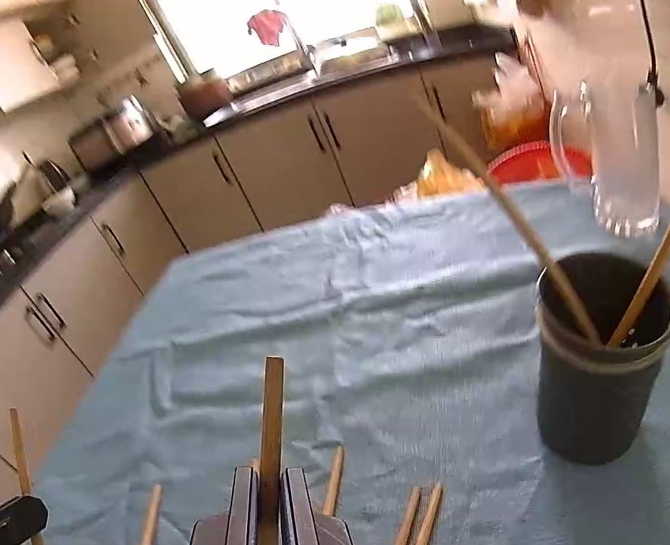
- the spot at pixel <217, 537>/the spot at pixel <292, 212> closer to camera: spot at pixel <217, 537>
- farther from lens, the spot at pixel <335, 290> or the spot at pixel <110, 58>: spot at pixel <110, 58>
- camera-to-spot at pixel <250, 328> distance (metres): 0.437
